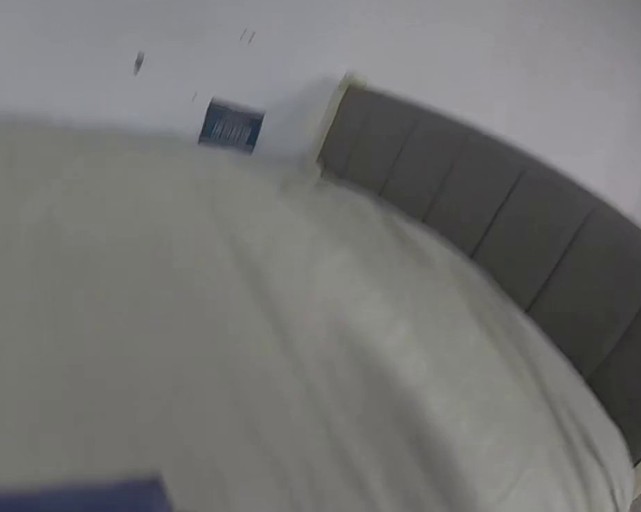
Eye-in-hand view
Q: From this vantage point, how far off is the surface at (290, 61)?
A: 113.6 cm
Q: Camera-to-surface at (242, 95) range?
A: 111.2 cm
Q: Please tell me the depth of the surface at (226, 295) as seen from the camera.
A: 35.7 cm
Q: how far away is the surface at (303, 78) from the camera in this shot
A: 118.8 cm
Q: Which is the closer of the two, the surface at (241, 174) or the surface at (326, 139)?
A: the surface at (241, 174)
Q: How far does the camera sit from the surface at (413, 137)?
A: 95.2 cm
Q: How far is the surface at (226, 295) away from the surface at (242, 95)?
A: 92.1 cm
